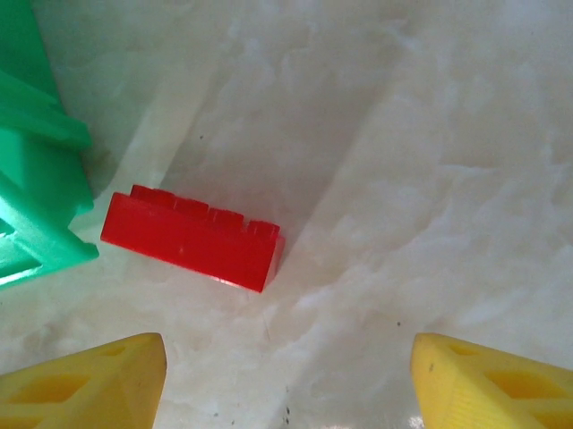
The end effector points straight at the red lego at (166, 227) after shifting 4.4 cm left and 1.4 cm up.
Moving straight along its axis, the tool tip reaches the level of the red lego at (166, 227) after 4.4 cm.
